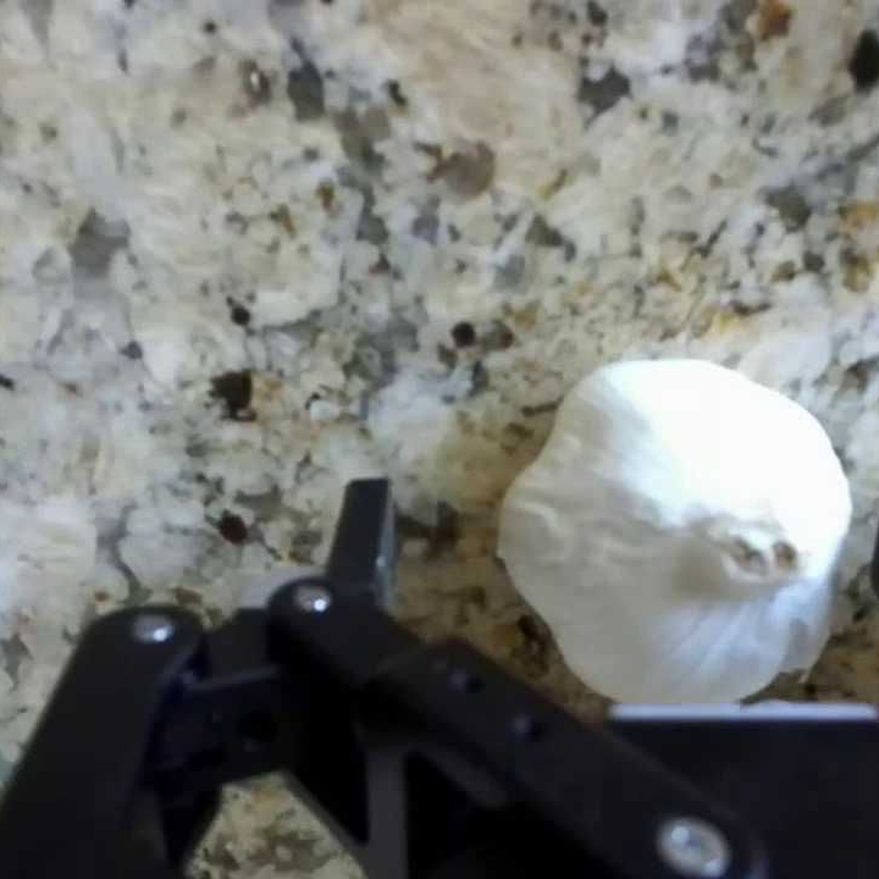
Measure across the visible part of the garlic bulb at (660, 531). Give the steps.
True size ≈ 5.5 cm
Edge pixels: (498, 531), (847, 531)
Size in the image = 847 − 498 = 349 px
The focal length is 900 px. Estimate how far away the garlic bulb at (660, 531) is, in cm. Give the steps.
Distance from the camera = focal length × true size / size in the image = 900 × 5.5 / 349 = 14.2 cm
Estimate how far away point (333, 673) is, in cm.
10.1
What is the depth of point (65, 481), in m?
0.181
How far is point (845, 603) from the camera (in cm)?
18.3
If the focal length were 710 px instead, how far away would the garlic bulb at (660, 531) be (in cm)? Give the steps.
Distance from the camera = focal length × true size / size in the image = 710 × 5.5 / 349 = 11.2 cm
